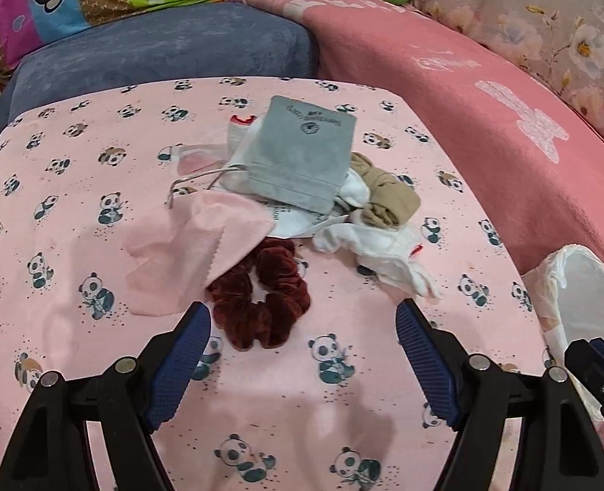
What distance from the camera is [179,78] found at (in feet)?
1.51

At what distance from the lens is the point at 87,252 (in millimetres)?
198

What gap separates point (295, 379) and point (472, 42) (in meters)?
1.11

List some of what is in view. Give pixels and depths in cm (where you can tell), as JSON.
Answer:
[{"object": "pink cloth scrap", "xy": [195, 241], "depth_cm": 19.6}, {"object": "grey pouch", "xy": [302, 149], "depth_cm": 21.9}, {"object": "dark red scrunchie", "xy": [261, 298]}, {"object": "panda-print cloth", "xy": [55, 343]}]

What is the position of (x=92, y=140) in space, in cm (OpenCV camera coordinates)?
(-24.5, -11.7, 26.7)

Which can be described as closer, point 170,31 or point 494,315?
point 494,315

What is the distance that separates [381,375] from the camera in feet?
0.62

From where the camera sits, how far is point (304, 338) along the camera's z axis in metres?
0.20

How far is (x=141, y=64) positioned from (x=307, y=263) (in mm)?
481

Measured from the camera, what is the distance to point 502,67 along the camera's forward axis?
0.61 meters

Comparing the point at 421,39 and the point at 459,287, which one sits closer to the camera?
the point at 459,287

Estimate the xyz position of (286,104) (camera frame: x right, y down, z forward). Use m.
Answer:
(-0.013, -0.114, 0.224)

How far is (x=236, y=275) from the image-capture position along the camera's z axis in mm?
190

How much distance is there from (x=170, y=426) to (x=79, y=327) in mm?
97

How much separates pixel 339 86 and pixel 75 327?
445mm

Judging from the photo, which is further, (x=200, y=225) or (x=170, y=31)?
(x=170, y=31)

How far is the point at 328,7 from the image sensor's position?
21.91 inches

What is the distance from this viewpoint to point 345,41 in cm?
52.1
